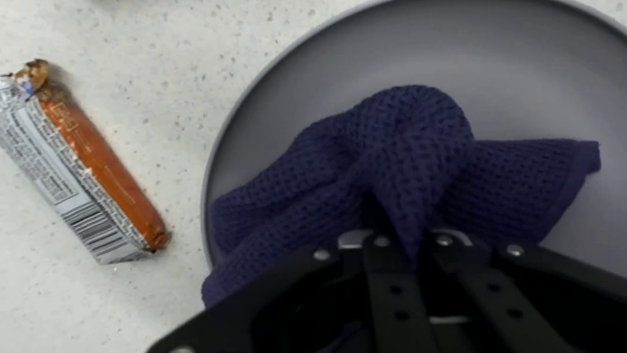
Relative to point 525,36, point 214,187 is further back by 36 millimeters.
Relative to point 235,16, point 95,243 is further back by 32 millimeters.
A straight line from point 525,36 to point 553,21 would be 12 millimeters long.
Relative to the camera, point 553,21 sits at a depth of 193 millimeters.
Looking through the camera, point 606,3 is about 199 millimeters away.
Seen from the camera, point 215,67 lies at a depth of 222 millimeters.
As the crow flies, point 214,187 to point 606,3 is 211 millimeters.
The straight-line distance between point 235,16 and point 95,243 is 148 millimeters.
